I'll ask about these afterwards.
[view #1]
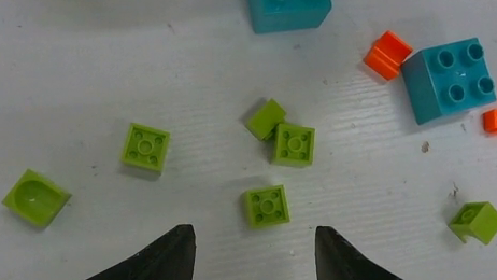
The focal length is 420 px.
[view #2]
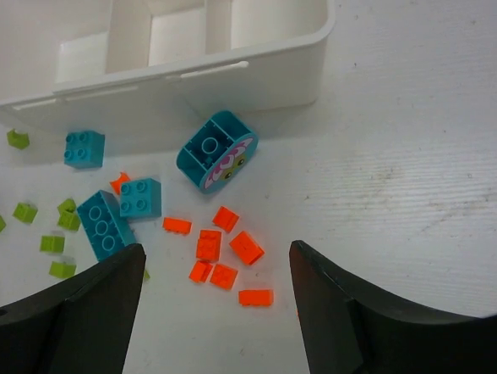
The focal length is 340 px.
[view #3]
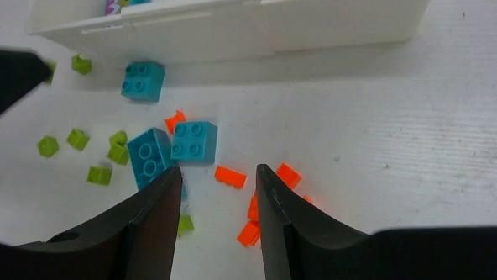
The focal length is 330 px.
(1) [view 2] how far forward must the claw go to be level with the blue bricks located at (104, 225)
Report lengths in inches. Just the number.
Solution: 4
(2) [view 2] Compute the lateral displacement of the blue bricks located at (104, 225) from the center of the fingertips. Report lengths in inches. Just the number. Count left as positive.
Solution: 4
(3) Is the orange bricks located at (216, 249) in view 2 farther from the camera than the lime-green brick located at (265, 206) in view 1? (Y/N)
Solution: Y
